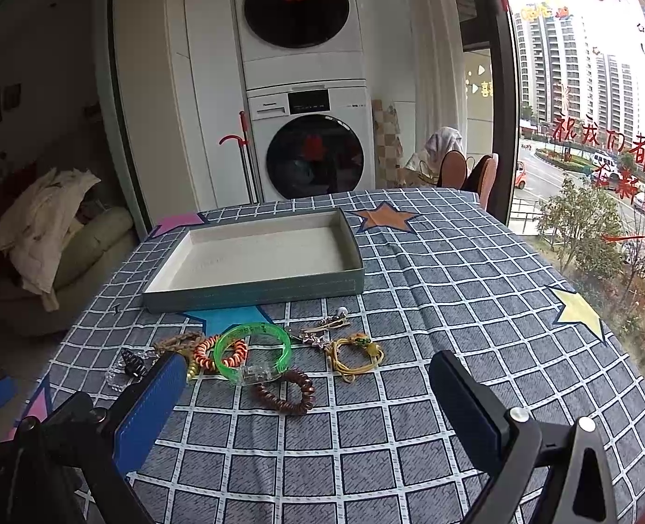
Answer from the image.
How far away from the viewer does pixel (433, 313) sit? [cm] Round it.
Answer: 30 cm
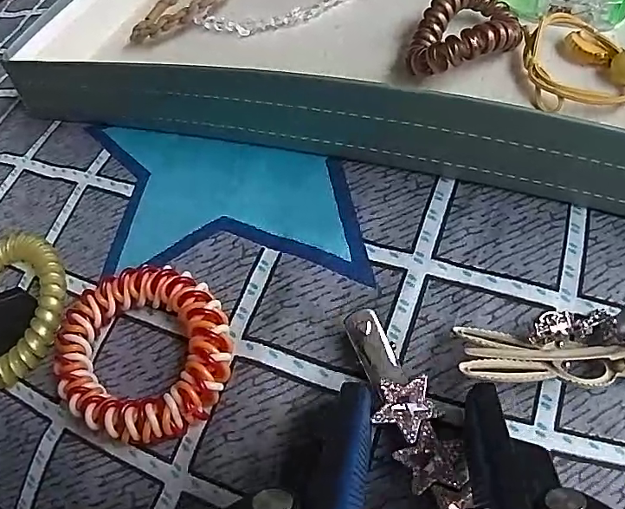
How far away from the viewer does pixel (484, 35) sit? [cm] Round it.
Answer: 16 cm
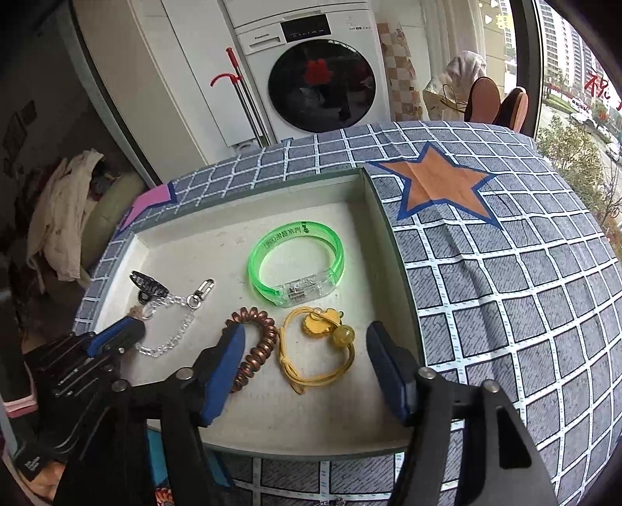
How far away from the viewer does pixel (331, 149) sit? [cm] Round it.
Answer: 30 cm
